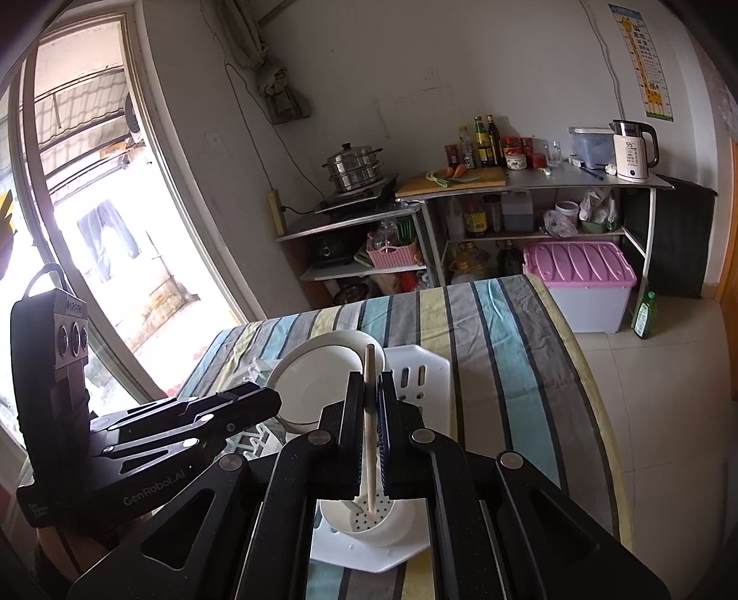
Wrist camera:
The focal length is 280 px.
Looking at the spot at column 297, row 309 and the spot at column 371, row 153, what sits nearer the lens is the spot at column 371, row 153.
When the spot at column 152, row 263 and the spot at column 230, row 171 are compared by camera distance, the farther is the spot at column 152, row 263.
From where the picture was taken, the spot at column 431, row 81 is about 103.8 cm away.
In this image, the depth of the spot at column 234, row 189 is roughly 110.7 cm.
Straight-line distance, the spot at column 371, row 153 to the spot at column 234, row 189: 64.3 cm.
